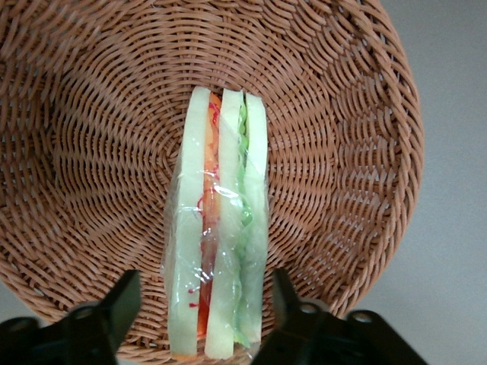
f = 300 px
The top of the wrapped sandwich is 13cm above the table.
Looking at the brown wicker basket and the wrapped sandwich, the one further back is the brown wicker basket.
